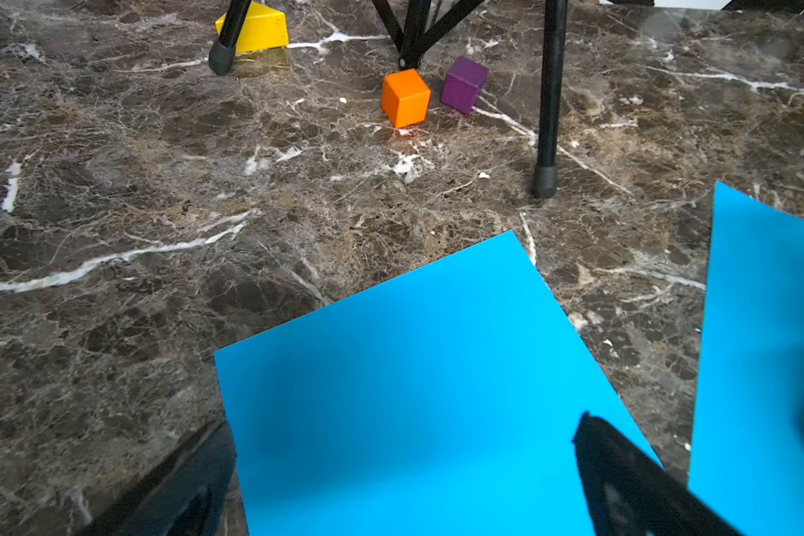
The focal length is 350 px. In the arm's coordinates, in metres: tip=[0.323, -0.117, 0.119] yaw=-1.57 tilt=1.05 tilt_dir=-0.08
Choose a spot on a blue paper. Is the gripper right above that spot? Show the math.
Blue paper: at (405, 405)
Where the gripper would land: (373, 455)
Gap right in the picture ≈ 0.017 m
Gap up in the picture ≈ 0.022 m
Picture right, in the arm's axes = (cos(yaw), sin(yaw)) = (cos(-1.57), sin(-1.57)) = (0.001, -1.000)
Picture up, in the arm's axes = (-sin(yaw), cos(yaw)) = (1.000, 0.001)
Move = gap right × picture right + gap up × picture up = 0.017 × (0.001, -1.000) + 0.022 × (1.000, 0.001) = (0.022, -0.017) m
New position = tip + move = (0.323, -0.117) + (0.022, -0.017) = (0.345, -0.134) m
Length of the move = √(0.022² + (-0.017)²) = 0.028 m
Lined up (within 0.02 m)? 0.028 ≥ 0.02, so no
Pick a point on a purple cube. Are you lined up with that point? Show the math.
Purple cube: at (468, 76)
Where the gripper would land: (373, 455)
Gap right in the picture ≈ 0.069 m
Gap up in the picture ≈ 0.258 m
Picture right, in the arm's axes = (cos(yaw), sin(yaw)) = (cos(-1.57), sin(-1.57)) = (0.001, -1.000)
Picture up, in the arm's axes = (-sin(yaw), cos(yaw)) = (1.000, 0.001)
Move = gap right × picture right + gap up × picture up = 0.069 × (0.001, -1.000) + 0.258 × (1.000, 0.001) = (0.258, -0.069) m
New position = tip + move = (0.323, -0.117) + (0.258, -0.069) = (0.581, -0.186) m
Length of the move = √(0.258² + (-0.069)²) = 0.267 m
Lined up (within 0.02 m)? 0.267 ≥ 0.02, so no
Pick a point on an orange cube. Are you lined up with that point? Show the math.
Orange cube: at (405, 91)
Where the gripper would land: (373, 455)
Gap right in the picture ≈ 0.016 m
Gap up in the picture ≈ 0.233 m
Picture right, in the arm's axes = (cos(yaw), sin(yaw)) = (cos(-1.57), sin(-1.57)) = (0.001, -1.000)
Picture up, in the arm's axes = (-sin(yaw), cos(yaw)) = (1.000, 0.001)
Move = gap right × picture right + gap up × picture up = 0.016 × (0.001, -1.000) + 0.233 × (1.000, 0.001) = (0.233, -0.016) m
New position = tip + move = (0.323, -0.117) + (0.233, -0.016) = (0.556, -0.133) m
Length of the move = √(0.233² + (-0.016)²) = 0.234 m
Lined up (within 0.02 m)? 0.234 ≥ 0.02, so no
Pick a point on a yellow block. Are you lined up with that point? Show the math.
Yellow block: at (263, 32)
Where the gripper would land: (373, 455)
Gap right in the picture ≈ -0.111 m
Gap up in the picture ≈ 0.306 m
Picture right, in the arm's axes = (cos(yaw), sin(yaw)) = (cos(-1.57), sin(-1.57)) = (0.001, -1.000)
Picture up, in the arm's axes = (-sin(yaw), cos(yaw)) = (1.000, 0.001)
Move = gap right × picture right + gap up × picture up = -0.111 × (0.001, -1.000) + 0.306 × (1.000, 0.001) = (0.306, 0.111) m
New position = tip + move = (0.323, -0.117) + (0.306, 0.111) = (0.629, -0.006) m
Length of the move = √(0.306² + 0.111²) = 0.326 m
Lined up (within 0.02 m)? 0.326 ≥ 0.02, so no
